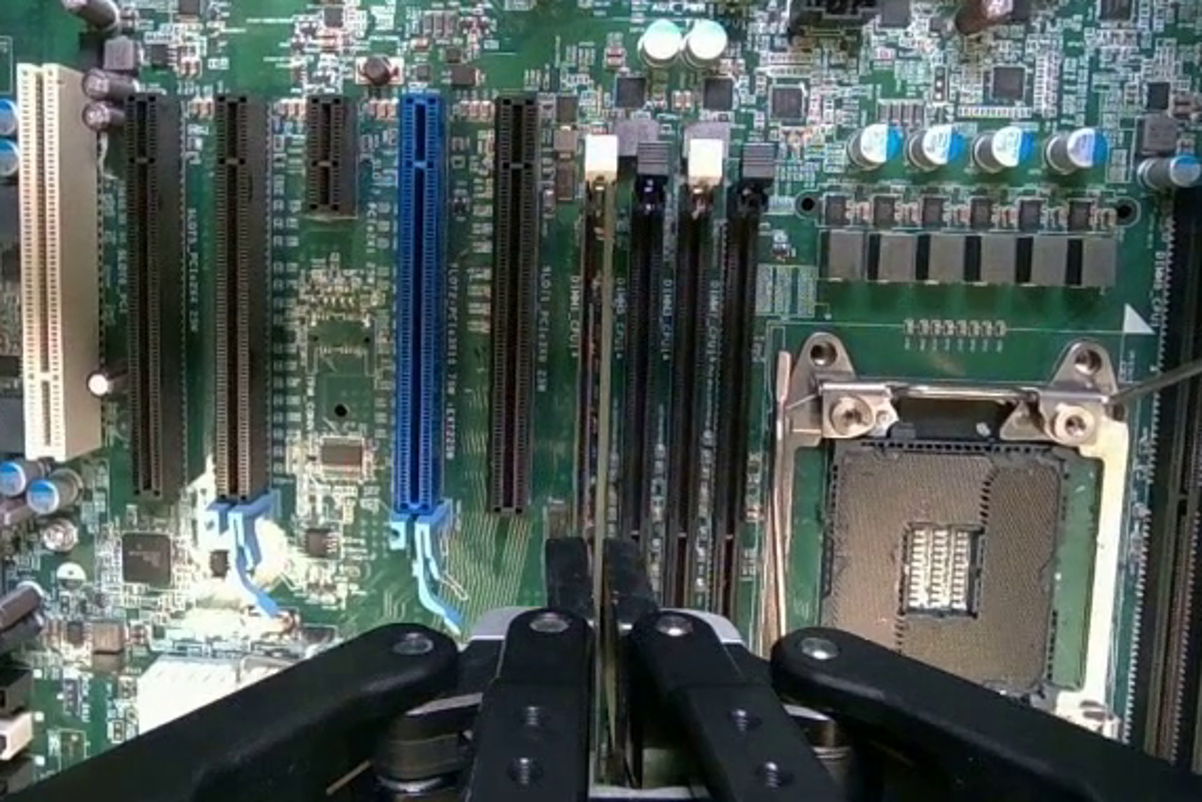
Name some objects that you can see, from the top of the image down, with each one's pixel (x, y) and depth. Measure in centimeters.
cylindrical capacitor: [659, 45], 17.1 cm
black expansion slot: [516, 118], 17.6 cm
cylindrical capacitor: [874, 146], 17.0 cm
cylindrical capacitor: [937, 146], 16.9 cm
cylindrical capacitor: [1005, 148], 16.8 cm
cylindrical capacitor: [1078, 150], 16.6 cm
white expansion slot: [57, 163], 17.5 cm
blue expansion slot: [422, 163], 17.5 cm
cylindrical capacitor: [1179, 171], 16.6 cm
black RAM slot: [746, 201], 17.0 cm
black expansion slot: [243, 325], 18.1 cm
black expansion slot: [156, 350], 18.2 cm
cylindrical capacitor: [49, 495], 18.8 cm

